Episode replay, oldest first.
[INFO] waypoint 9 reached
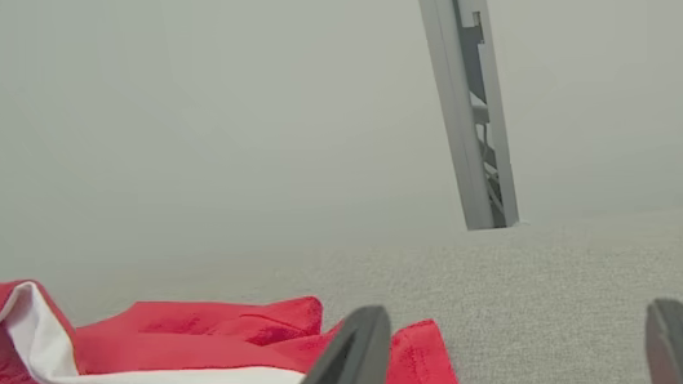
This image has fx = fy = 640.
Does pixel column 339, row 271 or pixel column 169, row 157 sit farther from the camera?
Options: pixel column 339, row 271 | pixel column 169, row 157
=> pixel column 169, row 157
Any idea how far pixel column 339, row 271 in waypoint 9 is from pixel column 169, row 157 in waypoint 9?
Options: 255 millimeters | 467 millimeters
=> 467 millimeters
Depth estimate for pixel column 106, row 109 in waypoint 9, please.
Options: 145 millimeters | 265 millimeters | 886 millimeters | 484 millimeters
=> 886 millimeters
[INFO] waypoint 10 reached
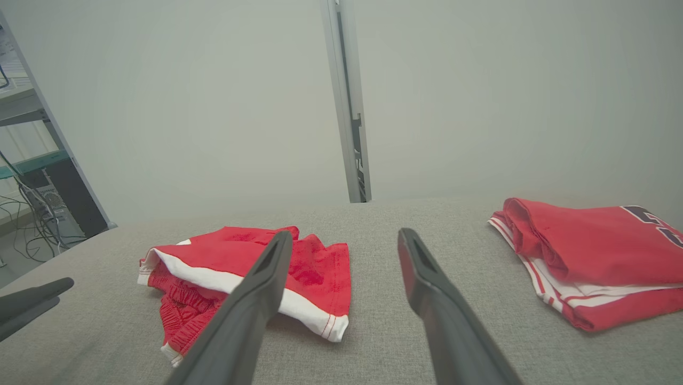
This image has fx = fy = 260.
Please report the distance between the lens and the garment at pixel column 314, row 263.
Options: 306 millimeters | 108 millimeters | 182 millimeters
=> 306 millimeters
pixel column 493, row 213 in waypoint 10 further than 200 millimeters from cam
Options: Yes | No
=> Yes
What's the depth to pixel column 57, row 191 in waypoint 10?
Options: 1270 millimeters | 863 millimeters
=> 1270 millimeters
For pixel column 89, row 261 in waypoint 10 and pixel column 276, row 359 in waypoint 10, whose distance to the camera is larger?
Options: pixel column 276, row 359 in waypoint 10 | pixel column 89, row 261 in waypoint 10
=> pixel column 89, row 261 in waypoint 10
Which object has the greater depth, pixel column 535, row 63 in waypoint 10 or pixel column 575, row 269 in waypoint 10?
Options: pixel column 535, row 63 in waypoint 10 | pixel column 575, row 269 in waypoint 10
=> pixel column 535, row 63 in waypoint 10
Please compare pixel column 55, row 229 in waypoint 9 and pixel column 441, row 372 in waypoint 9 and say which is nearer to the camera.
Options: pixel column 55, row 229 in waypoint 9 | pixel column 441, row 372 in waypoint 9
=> pixel column 441, row 372 in waypoint 9
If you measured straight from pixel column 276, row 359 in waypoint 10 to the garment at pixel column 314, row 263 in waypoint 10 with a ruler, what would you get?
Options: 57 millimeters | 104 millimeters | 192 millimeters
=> 104 millimeters
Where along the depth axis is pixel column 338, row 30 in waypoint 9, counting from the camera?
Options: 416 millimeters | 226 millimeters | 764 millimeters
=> 764 millimeters
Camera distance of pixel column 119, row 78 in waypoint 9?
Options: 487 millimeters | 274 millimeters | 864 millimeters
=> 864 millimeters
